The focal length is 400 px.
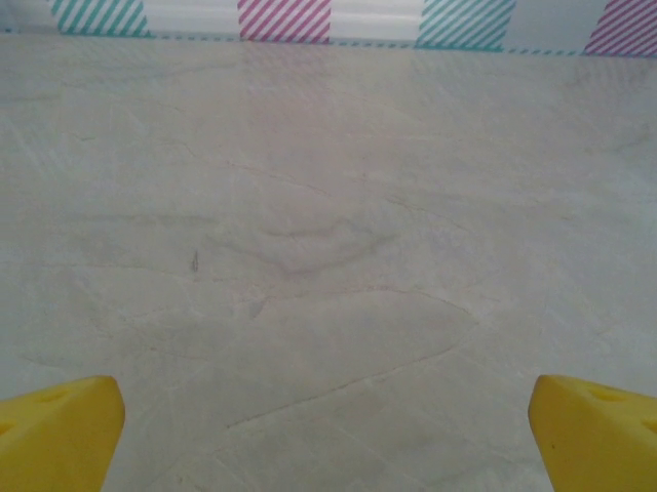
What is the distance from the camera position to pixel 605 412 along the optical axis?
74mm

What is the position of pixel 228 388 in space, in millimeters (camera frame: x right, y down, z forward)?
(-38, 57, 162)

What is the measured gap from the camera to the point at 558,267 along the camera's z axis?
21.1cm

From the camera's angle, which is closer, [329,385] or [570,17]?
[329,385]

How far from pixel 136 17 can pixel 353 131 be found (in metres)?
0.26

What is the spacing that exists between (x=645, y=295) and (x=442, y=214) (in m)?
0.11

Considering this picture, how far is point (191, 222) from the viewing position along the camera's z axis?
0.722 ft

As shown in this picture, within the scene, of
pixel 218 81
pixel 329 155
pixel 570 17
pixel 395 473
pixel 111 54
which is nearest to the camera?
pixel 395 473

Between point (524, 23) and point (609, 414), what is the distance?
430mm

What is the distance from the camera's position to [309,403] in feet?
0.52

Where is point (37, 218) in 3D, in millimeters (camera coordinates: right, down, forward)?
(-155, -16, 217)

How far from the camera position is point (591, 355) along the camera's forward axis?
0.18 meters

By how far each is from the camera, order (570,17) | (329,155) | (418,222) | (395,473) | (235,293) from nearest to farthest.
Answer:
(395,473)
(235,293)
(418,222)
(329,155)
(570,17)

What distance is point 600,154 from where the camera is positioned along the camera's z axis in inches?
11.00

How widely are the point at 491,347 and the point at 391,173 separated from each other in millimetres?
123

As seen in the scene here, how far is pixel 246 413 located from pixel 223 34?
370 millimetres

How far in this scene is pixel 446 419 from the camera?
157 millimetres

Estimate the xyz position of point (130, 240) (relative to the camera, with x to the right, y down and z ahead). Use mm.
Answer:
(-100, -4, 210)

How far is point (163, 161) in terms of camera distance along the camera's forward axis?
25.3 cm

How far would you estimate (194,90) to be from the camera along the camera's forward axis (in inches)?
12.24

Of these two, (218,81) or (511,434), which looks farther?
(218,81)

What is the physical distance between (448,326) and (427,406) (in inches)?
1.57

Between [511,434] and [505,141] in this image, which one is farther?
[505,141]
